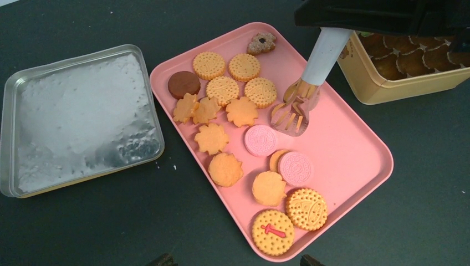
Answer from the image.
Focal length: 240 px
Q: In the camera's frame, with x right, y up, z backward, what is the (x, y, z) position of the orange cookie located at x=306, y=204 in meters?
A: 0.080, -0.081, -0.280
